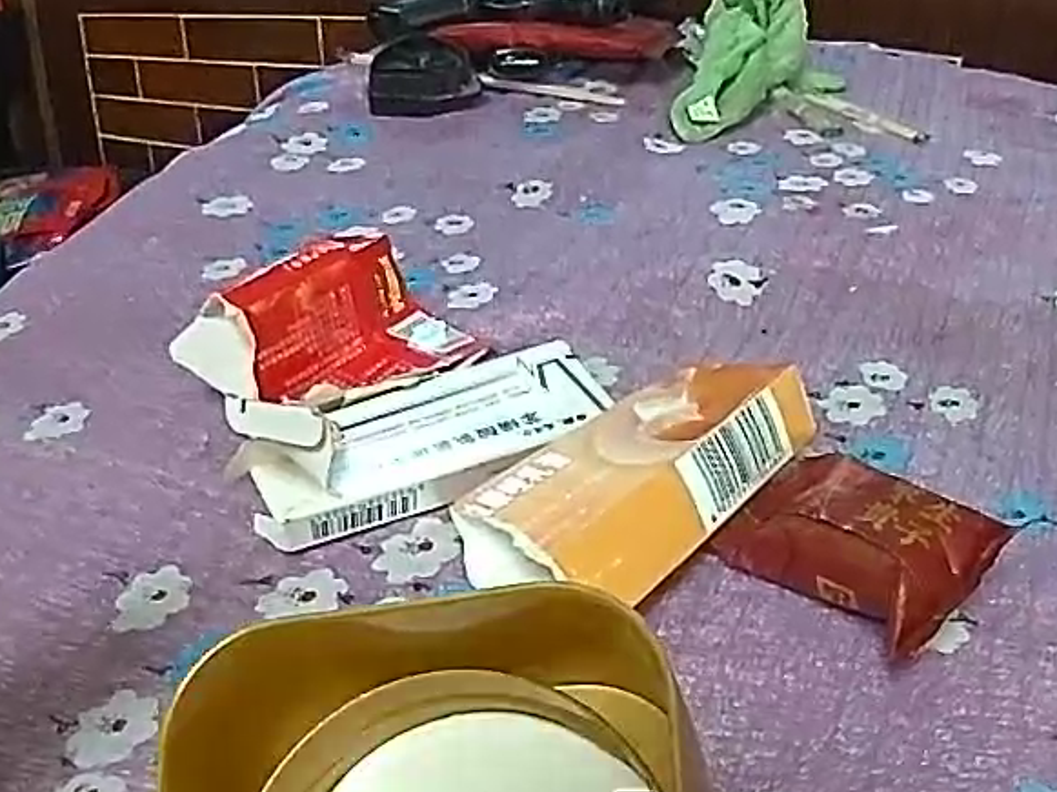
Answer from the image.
> Taking max over x of the image's centre point and the dark red wrapper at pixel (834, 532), which would be picked, the centre or the object?
the object
> If you cut the picture in two and binned the half with the dark red wrapper, which half, left or right, did you bin?
right
